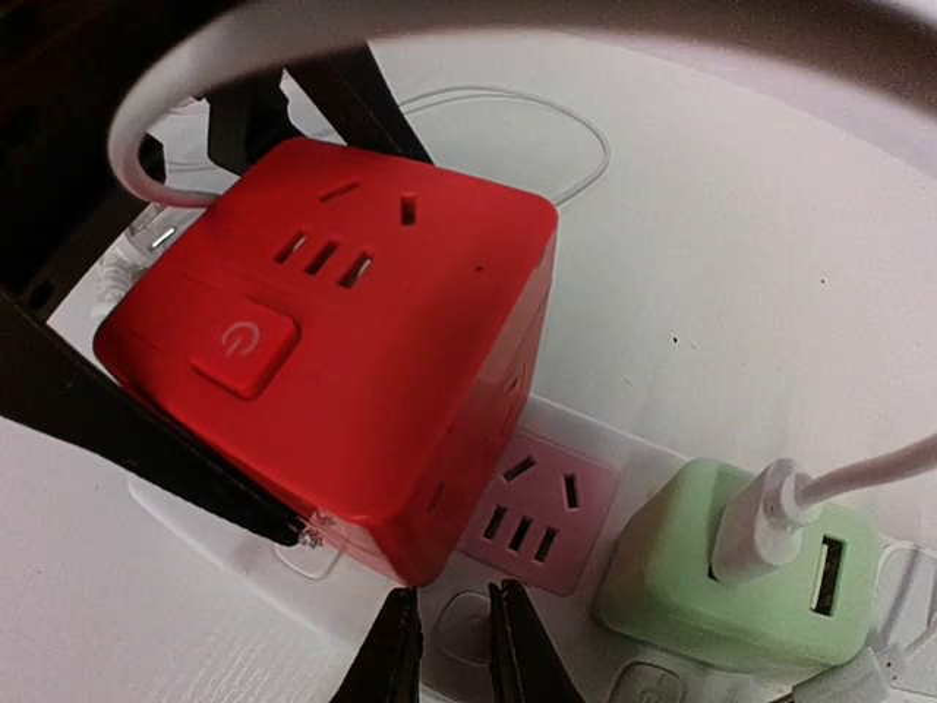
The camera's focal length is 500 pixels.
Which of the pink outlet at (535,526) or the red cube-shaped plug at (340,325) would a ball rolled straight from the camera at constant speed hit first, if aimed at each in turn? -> the red cube-shaped plug
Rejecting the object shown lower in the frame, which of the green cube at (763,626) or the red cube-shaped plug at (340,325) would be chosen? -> the red cube-shaped plug
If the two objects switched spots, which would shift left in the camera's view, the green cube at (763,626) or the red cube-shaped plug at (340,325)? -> the green cube
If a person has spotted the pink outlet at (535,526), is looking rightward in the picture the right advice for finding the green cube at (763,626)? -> yes
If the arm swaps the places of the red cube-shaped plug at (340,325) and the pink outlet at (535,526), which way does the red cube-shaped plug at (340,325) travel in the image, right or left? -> right
